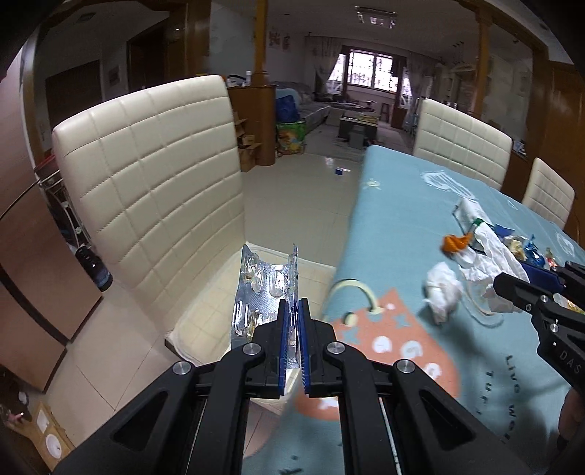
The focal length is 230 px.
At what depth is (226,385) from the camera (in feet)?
0.183

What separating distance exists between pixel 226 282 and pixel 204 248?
4.71 inches

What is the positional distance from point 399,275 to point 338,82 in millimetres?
5927

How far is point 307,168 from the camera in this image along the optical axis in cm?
220.0

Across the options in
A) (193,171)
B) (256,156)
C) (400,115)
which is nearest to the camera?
(193,171)

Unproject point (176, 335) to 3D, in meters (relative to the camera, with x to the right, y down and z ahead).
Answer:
(-0.278, 0.207, 0.457)

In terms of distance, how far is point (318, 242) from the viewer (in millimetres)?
1390

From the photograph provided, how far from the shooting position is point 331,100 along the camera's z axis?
4.527 metres

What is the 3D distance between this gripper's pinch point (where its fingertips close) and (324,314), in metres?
0.089

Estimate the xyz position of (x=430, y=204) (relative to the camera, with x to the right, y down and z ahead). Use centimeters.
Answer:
(24.9, -7.9, 34.5)

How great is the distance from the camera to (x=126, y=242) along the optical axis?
0.294 meters

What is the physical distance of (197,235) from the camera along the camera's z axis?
0.477m

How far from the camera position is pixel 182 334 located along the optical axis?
0.460 metres

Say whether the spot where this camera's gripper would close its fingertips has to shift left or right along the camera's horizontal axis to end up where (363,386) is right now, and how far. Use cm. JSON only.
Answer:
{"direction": "right", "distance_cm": 2.1}

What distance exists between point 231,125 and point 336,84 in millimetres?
5603

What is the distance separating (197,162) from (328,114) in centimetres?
443.1

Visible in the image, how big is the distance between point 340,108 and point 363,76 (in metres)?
1.460

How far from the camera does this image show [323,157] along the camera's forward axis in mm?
2470

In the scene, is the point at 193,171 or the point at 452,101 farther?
the point at 452,101

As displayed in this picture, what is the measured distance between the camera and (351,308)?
0.640 feet

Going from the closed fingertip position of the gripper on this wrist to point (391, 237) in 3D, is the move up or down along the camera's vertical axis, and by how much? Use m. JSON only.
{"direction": "up", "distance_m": 0.049}

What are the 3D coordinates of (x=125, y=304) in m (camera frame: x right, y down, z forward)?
(-0.913, 0.305, 0.951)

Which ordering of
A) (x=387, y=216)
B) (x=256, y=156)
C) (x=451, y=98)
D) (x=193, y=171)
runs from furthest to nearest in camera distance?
(x=451, y=98), (x=256, y=156), (x=193, y=171), (x=387, y=216)

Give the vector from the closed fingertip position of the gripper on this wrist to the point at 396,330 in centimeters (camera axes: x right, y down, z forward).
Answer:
(9.3, 3.8, 4.5)

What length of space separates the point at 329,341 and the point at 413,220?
0.944 ft

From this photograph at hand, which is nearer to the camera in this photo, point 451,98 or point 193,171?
point 193,171

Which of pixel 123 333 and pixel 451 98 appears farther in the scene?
pixel 451 98
